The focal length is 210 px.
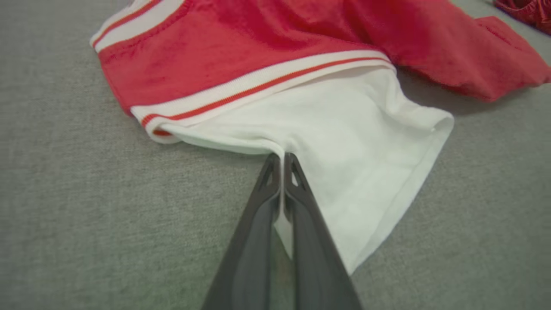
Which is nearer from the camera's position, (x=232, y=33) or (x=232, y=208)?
(x=232, y=208)

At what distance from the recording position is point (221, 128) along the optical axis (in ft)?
0.371

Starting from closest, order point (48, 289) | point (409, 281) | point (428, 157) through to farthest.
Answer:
point (48, 289) → point (409, 281) → point (428, 157)

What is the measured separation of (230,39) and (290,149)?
9.2cm

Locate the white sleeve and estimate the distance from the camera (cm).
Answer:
[353, 142], 12.0 cm

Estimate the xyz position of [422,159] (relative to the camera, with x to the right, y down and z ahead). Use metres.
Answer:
(0.086, 0.006, 0.121)

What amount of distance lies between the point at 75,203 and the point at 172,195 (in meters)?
0.041

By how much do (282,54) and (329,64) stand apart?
0.032 meters

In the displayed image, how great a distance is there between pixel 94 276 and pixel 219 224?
0.165 ft

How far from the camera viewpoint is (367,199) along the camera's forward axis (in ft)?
0.357

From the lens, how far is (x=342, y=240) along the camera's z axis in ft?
0.321

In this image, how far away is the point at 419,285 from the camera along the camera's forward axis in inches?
3.68

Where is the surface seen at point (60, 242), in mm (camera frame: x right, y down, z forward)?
(-87, 38, 80)

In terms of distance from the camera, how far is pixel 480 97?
13.5cm

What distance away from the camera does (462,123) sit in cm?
14.4

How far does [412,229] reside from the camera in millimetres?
105

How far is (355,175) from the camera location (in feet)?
0.371

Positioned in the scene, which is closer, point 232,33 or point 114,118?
point 114,118

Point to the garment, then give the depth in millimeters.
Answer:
[241,64], 134 millimeters
